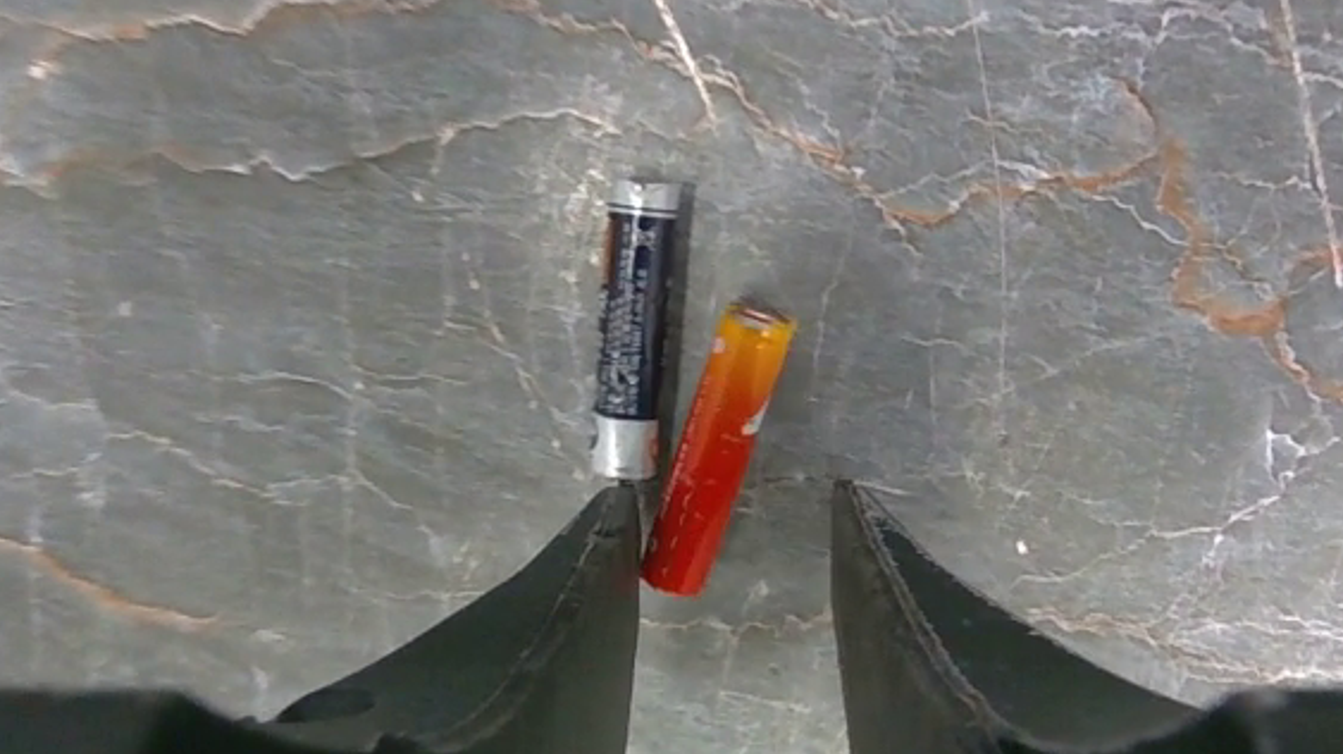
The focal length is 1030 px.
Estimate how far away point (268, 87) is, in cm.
15.0
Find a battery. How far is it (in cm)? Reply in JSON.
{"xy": [752, 337], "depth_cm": 14.3}
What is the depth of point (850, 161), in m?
0.14
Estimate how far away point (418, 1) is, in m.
0.14
